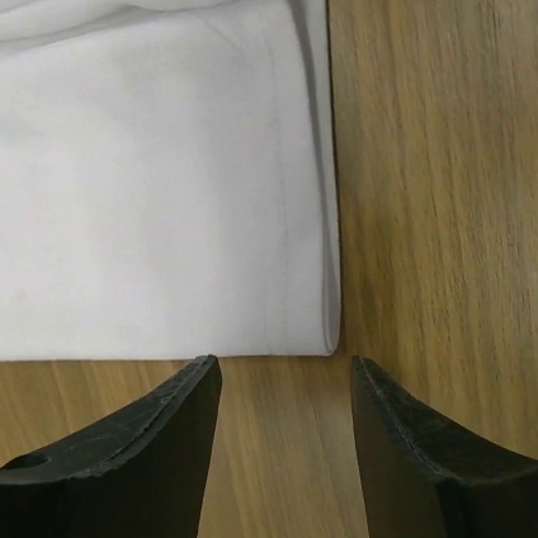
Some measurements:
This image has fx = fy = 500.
[INFO] left/right shift for the white cloth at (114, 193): left by 2.3in
[INFO] TCP approach offset of the white cloth: 2.2in
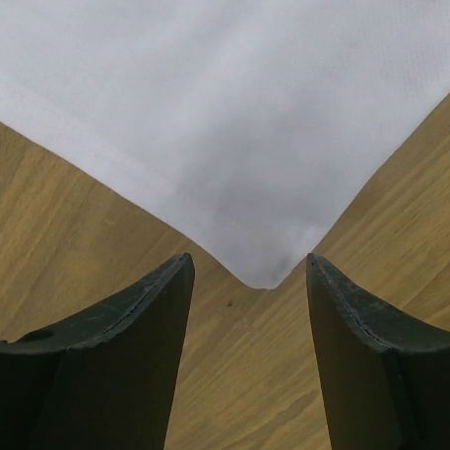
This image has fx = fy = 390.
[INFO] left/right shift for the white cloth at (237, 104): left by 0.2in
[INFO] TCP approach offset of the white cloth: 2.1in
